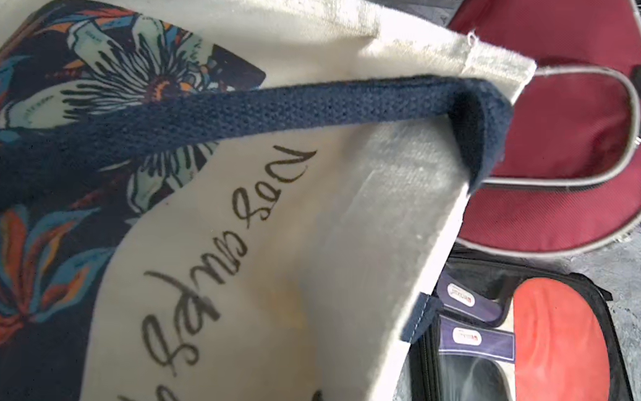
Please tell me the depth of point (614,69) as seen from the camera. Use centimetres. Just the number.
27.8

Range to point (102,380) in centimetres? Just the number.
13.0

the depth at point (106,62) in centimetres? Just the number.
18.6

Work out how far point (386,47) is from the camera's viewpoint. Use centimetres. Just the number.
19.6

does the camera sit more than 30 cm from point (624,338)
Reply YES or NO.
YES.

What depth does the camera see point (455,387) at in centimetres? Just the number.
38.0

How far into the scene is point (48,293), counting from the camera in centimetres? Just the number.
14.4

